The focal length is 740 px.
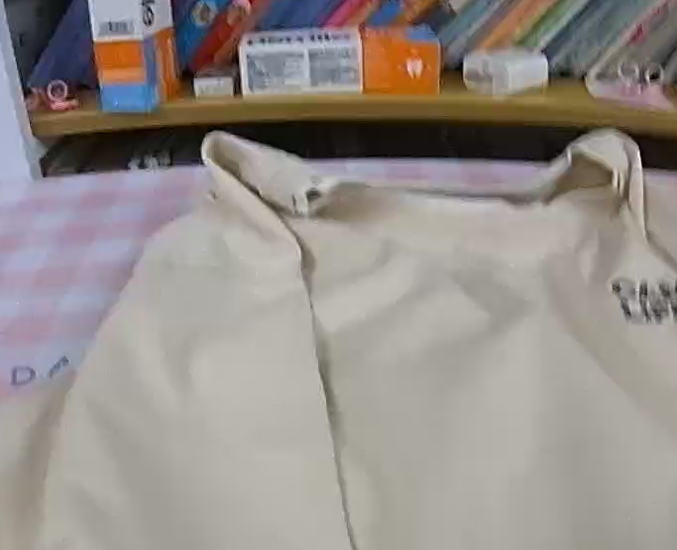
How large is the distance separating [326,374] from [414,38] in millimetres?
308

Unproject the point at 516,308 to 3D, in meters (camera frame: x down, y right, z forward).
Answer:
(0.014, 0.084, 0.342)

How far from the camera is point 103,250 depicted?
0.419m

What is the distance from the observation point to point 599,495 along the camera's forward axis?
246mm

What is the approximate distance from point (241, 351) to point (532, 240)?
0.547 feet

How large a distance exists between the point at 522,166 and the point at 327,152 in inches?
6.27

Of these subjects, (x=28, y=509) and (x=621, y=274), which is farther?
(x=621, y=274)

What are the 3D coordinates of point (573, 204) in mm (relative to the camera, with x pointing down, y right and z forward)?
(-42, 130, 397)

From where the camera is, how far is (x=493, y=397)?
293mm

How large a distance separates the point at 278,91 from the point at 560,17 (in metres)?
0.230

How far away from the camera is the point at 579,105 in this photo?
0.520 metres

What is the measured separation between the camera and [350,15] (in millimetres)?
550

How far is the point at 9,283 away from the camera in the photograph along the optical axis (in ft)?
1.291

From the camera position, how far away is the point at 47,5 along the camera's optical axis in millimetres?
594

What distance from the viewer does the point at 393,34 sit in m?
0.524

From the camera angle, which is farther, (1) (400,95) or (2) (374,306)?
(1) (400,95)

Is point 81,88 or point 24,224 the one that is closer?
point 24,224

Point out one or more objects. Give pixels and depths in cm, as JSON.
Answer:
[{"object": "collar", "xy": [270, 179], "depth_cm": 40.9}, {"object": "wooden shelf", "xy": [401, 111], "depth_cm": 52.3}, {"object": "cream shirt", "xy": [501, 443], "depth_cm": 27.1}]
